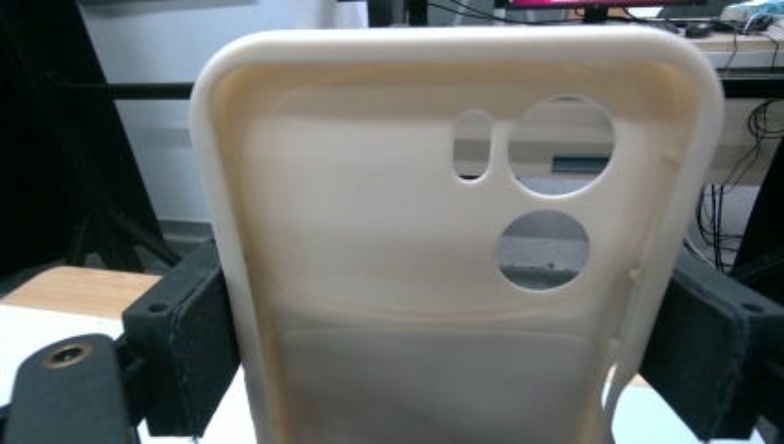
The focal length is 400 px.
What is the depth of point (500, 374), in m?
0.083
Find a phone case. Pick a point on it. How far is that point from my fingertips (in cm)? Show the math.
Where the fingertips would meet: at (422, 244), depth: about 11.2 cm
Phone case: at (398, 278), depth: about 7.6 cm
Forward = object depth - fingertip depth = 7.6 - 11.2 = -3.6 cm
Right of the fingertips: about -0.7 cm
Down from the fingertips: about 0.4 cm
Total distance = sqrt(forward^2 + right^2 + down^2) = sqrt((-3.6)^2 + (-0.7)^2 + 0.4^2) = 3.7 cm
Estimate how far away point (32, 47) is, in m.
1.117
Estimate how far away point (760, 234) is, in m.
1.006
